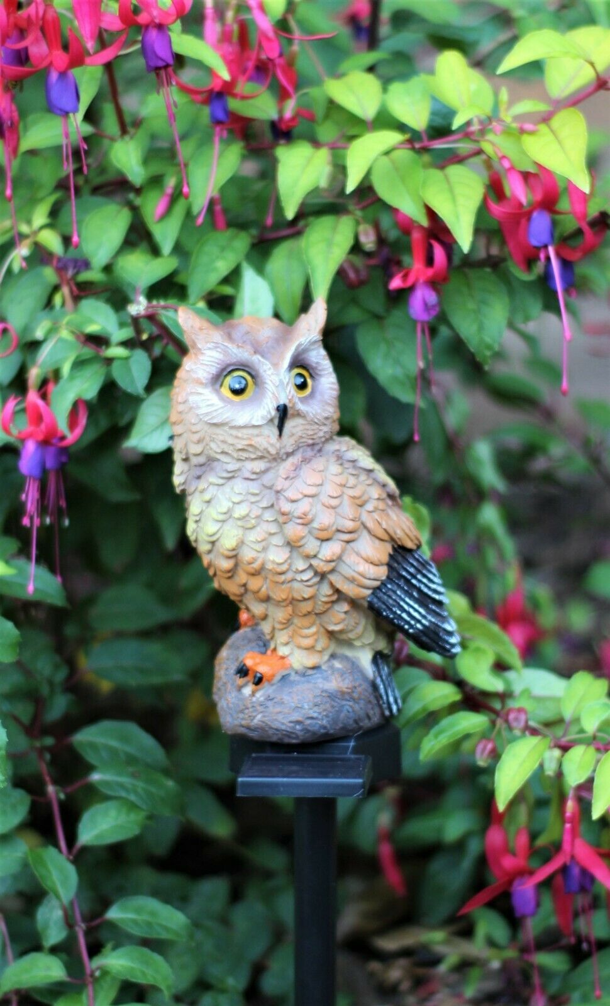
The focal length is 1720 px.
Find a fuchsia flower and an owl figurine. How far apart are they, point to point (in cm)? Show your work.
Fuchsia flower: at (422, 289), depth ~ 60.6 cm
Owl figurine: at (297, 505), depth ~ 56.3 cm
Offset in the image plane ~ 8.8 cm
Depth offset = 60.6 - 56.3 = 4.3 cm
Straight-line distance = sqrt(offset in the image plane**2 + depth offset**2) = sqrt(8.8**2 + 4.3**2) = 9.8 cm
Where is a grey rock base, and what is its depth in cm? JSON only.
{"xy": [294, 697], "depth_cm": 57.7}
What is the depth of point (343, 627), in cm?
58.2
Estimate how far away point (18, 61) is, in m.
0.575
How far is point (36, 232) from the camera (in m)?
0.640
